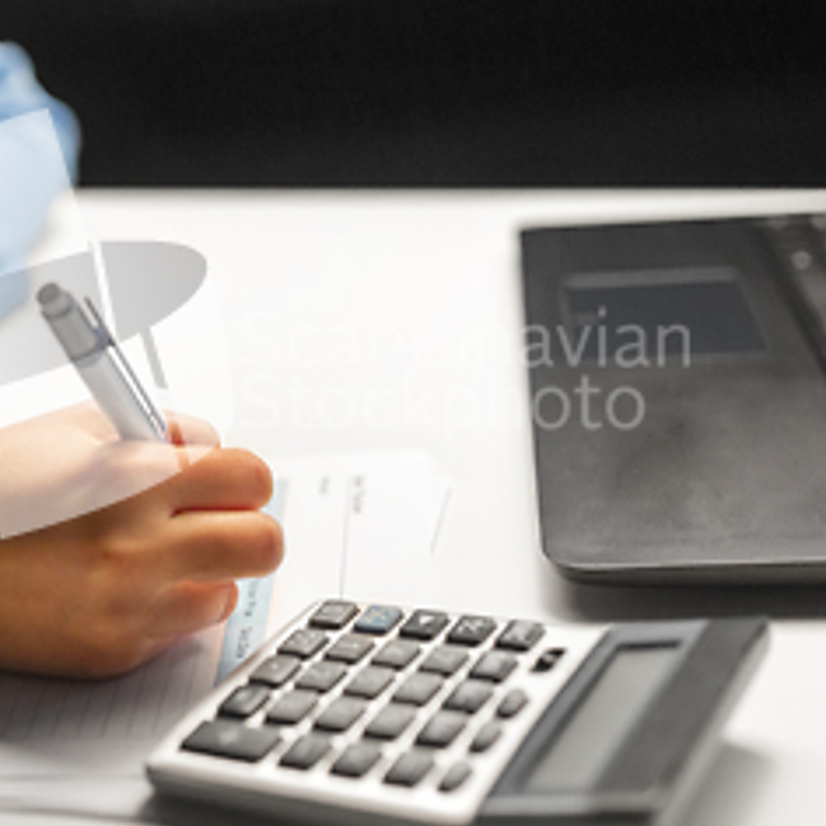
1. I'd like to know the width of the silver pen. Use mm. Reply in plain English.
Close to 13 millimetres.
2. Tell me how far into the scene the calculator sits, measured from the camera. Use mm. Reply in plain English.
Roughly 510 millimetres from the viewpoint.
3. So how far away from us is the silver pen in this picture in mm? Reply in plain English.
The silver pen sits about 549 millimetres away.
